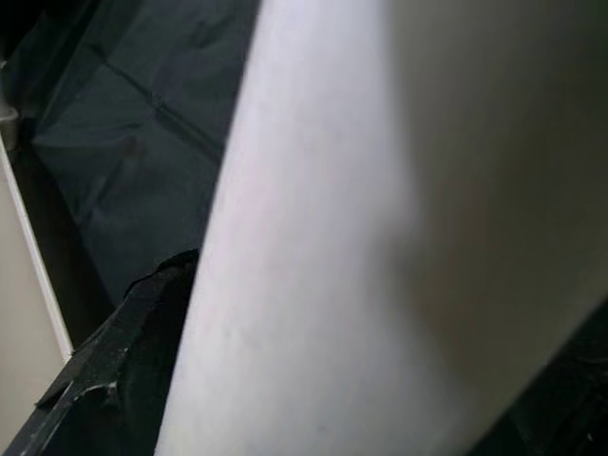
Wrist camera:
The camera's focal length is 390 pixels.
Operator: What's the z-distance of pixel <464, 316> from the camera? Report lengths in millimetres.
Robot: About 56 mm.
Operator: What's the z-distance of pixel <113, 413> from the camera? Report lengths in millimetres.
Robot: About 59 mm.
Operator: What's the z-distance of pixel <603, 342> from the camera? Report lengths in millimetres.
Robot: About 61 mm.
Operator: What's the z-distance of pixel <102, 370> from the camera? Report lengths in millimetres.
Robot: About 61 mm.
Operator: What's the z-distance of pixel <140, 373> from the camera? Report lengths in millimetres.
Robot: About 64 mm.
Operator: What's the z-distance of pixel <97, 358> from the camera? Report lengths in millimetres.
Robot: About 62 mm.
